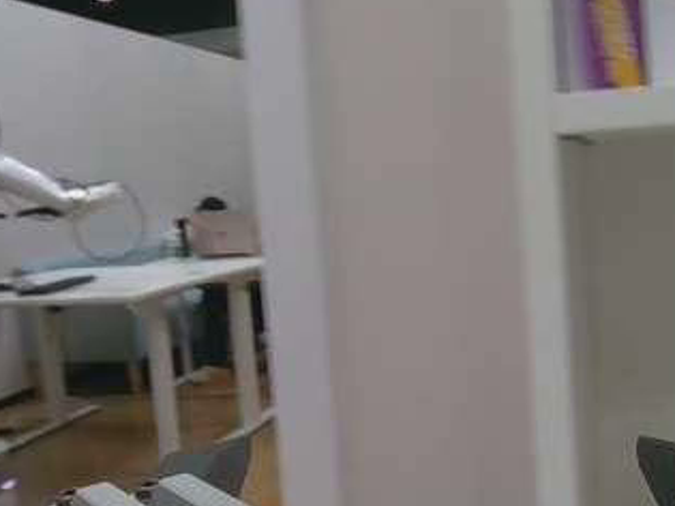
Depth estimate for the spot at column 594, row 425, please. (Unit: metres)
0.616 m, roughly.
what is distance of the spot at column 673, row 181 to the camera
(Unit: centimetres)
Depth: 58.6 cm.
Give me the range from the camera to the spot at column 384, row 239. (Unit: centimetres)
Roughly 66.9 cm.
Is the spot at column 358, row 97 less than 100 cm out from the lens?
yes
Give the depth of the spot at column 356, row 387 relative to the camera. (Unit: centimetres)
69.0 cm.
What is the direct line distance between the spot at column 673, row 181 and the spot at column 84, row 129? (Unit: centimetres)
It comes to 438.5 cm.
